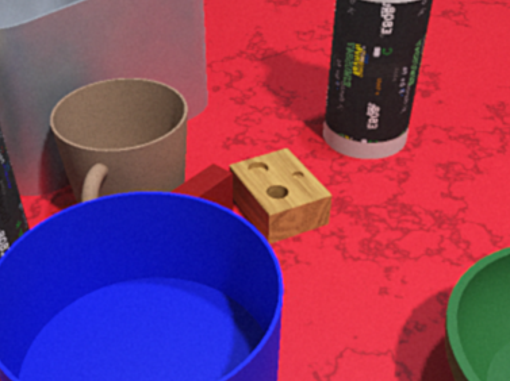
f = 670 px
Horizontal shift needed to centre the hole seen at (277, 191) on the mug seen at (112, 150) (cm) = 10.7
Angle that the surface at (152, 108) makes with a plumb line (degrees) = 5
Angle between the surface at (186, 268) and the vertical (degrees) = 0
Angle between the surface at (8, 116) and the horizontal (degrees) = 90
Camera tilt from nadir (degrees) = 52
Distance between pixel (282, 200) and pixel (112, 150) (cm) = 11.9
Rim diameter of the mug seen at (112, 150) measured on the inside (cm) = 8.7
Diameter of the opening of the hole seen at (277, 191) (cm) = 1.6
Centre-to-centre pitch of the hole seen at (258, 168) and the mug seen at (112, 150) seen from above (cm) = 9.3
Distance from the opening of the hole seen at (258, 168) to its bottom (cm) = 0.5
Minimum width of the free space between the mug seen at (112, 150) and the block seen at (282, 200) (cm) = 3.2
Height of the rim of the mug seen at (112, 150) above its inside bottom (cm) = 7.1
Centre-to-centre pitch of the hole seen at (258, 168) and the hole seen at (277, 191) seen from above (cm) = 3.0
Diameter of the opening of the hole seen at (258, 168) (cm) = 1.5
